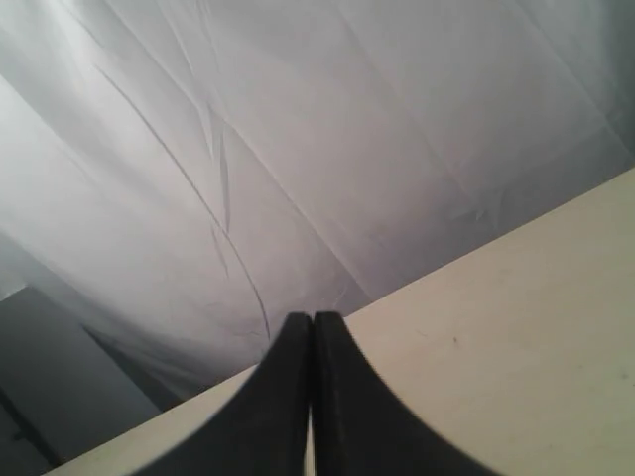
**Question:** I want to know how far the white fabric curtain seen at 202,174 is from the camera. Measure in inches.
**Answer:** Somewhere near 33.1 inches.

